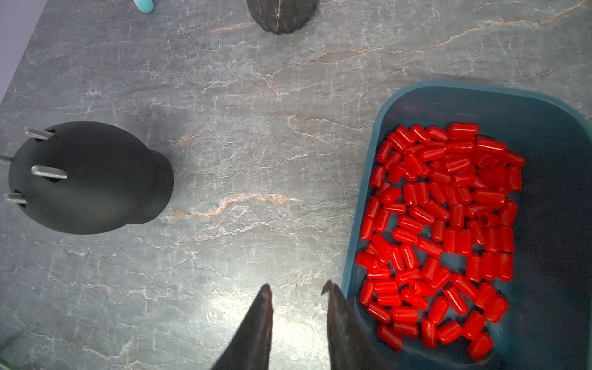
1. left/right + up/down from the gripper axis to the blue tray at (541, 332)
right 19.3 centimeters / down 8.7 centimeters
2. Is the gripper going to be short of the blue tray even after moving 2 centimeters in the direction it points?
yes
